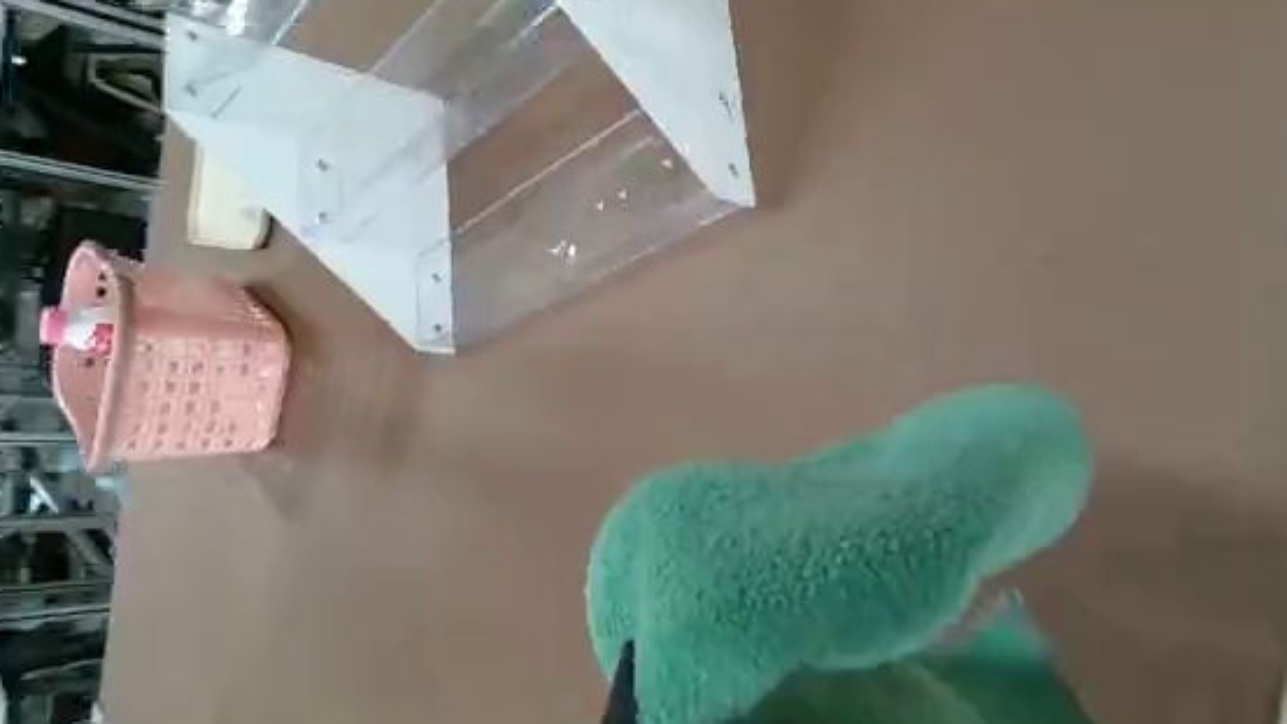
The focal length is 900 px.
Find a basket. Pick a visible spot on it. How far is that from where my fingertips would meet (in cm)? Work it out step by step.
Where the fingertips would meet: at (682, 680), depth ≈ 15.6 cm
Basket: at (187, 385), depth ≈ 91.7 cm
Forward = object depth - fingertip depth = 91.7 - 15.6 = 76.1 cm
Right of the fingertips ≈ -54.9 cm
Down from the fingertips ≈ -3.4 cm
Straight-line distance = √(forward² + right² + down²) = √(76.1² + (-54.9)² + (-3.4)²) = 93.9 cm
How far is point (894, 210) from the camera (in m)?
0.458
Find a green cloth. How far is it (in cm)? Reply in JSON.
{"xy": [787, 594], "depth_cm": 12.9}
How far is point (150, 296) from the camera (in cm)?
90.5
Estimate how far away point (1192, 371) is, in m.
0.353
